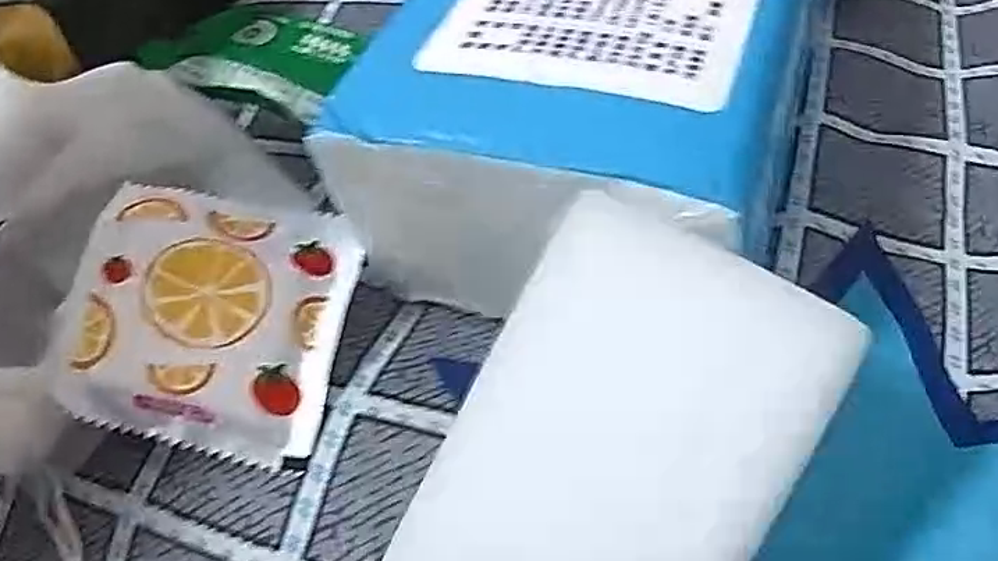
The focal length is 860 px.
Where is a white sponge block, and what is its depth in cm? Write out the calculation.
Location: (643, 416)
Edge pixels: (463, 409), (750, 560)
Size in pixels = √((750 - 463)² + (560 - 409)²) = 324 px
Physical size ≈ 4.9 cm
Distance = focal length · physical size / size in pixels = 860 · 4.9 / 324 = 13.0 cm
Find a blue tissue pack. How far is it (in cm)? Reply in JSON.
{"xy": [620, 28], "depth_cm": 16.3}
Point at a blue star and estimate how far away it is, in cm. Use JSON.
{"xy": [945, 549], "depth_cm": 15.3}
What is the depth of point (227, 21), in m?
0.276
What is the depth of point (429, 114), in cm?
15.7
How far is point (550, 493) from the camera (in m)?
0.124
